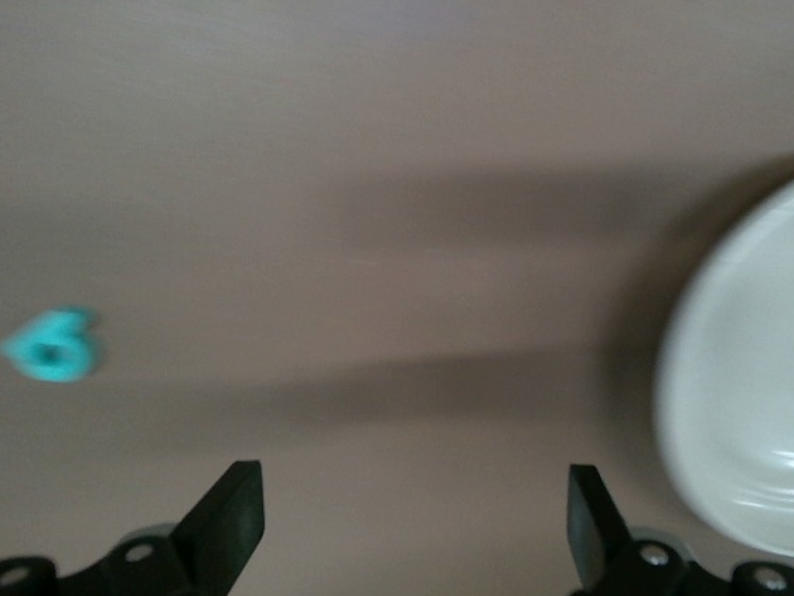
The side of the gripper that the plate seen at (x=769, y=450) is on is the right.
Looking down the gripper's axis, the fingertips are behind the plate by 9.4 centimeters.
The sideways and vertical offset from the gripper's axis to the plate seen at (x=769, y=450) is 16.3 centimeters right and 3.4 centimeters down.
